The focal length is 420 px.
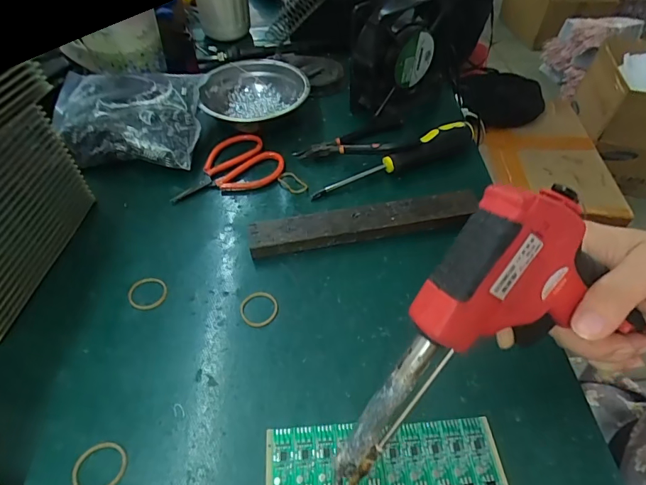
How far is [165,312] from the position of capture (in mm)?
330

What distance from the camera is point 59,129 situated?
433mm

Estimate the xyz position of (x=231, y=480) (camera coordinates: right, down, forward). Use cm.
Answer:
(-5.6, 14.4, 25.2)

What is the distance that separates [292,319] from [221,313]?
56 mm

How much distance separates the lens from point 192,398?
28.4cm

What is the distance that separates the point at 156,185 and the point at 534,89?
936 mm

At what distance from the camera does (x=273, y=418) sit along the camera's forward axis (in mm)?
276

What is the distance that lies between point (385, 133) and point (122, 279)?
12.24 inches

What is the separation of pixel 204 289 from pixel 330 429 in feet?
0.492

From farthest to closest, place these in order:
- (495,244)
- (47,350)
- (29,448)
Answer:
(47,350) > (29,448) > (495,244)

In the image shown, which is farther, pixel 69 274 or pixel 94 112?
pixel 94 112

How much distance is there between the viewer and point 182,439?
268mm

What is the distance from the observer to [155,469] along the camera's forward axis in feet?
0.839

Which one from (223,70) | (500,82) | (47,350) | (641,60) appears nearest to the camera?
(47,350)

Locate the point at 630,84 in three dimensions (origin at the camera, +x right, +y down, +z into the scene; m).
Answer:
(0.910, -0.465, 1.234)

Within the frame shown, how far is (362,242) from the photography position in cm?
37.1

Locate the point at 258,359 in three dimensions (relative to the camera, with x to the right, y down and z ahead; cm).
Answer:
(-4.7, 8.5, 30.2)

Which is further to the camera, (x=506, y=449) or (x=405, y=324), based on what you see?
(x=405, y=324)

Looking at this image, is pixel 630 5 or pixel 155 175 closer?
pixel 155 175

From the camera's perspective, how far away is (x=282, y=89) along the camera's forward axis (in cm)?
51.2

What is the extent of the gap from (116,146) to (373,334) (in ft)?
1.040

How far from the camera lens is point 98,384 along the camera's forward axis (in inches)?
11.46

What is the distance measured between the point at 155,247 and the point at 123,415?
0.478ft
